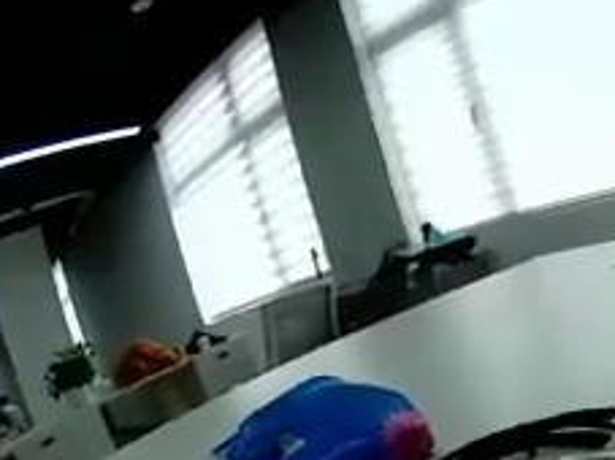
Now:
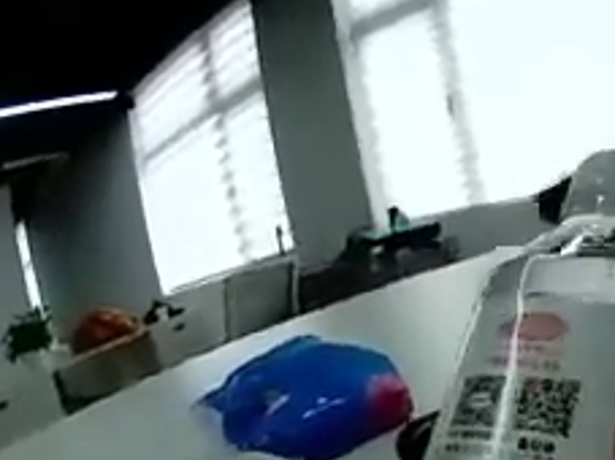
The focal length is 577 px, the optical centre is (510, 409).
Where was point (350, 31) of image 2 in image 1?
[367, 48]
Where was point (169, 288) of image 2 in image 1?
[209, 316]
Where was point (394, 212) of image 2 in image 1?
[427, 228]
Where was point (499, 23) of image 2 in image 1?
[516, 28]
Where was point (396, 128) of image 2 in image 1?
[422, 143]
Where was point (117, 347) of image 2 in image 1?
[161, 379]
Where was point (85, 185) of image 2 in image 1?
[117, 220]
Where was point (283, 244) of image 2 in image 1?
[318, 267]
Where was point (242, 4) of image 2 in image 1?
[257, 30]
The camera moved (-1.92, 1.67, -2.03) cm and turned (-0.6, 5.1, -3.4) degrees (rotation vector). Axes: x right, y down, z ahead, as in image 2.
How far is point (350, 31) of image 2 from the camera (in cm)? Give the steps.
In image 1: (367, 48)
Lens distortion: too large to triangulate
Depth by eye: about 239.3 cm
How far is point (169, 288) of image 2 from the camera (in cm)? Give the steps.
In image 1: (209, 316)
Lens distortion: too large to triangulate
Depth by eye: about 378.9 cm
